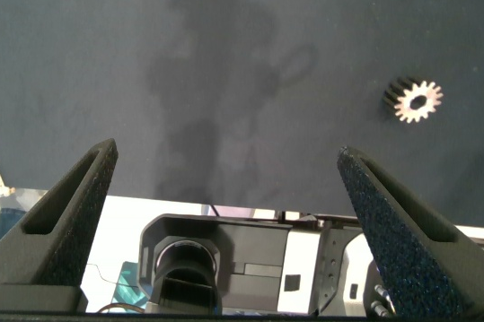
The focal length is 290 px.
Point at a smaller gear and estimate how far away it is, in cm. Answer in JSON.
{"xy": [413, 94], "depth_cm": 27.6}
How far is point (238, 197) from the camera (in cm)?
38.1
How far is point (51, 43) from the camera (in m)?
0.282
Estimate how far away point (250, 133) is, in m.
0.330
